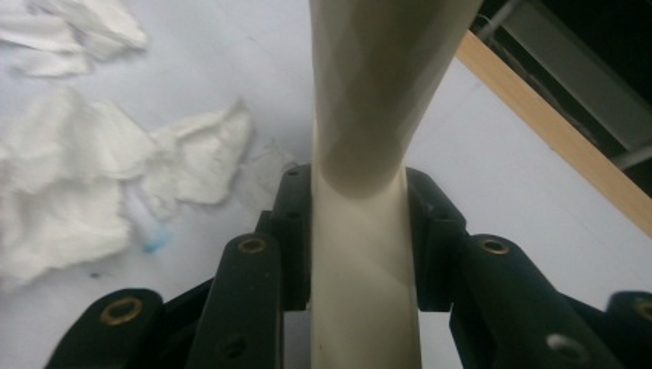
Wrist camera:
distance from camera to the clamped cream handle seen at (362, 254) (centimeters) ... 8.4
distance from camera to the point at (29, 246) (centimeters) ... 12.1
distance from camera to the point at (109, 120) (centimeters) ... 15.3
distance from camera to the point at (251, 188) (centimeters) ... 16.3
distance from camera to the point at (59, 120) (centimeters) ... 14.5
